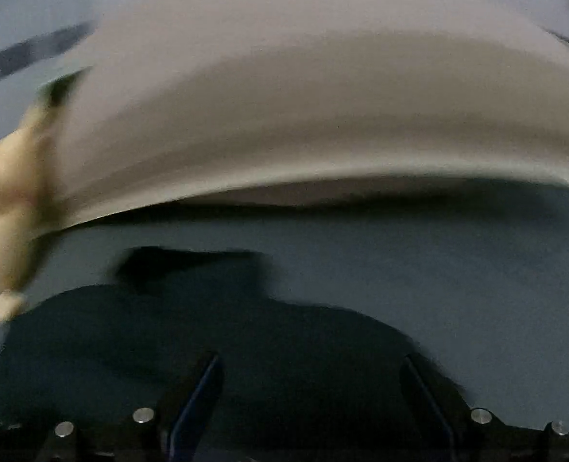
What's the z-distance of the jacket @ (169, 341) from the camera, in m?

0.215 meters

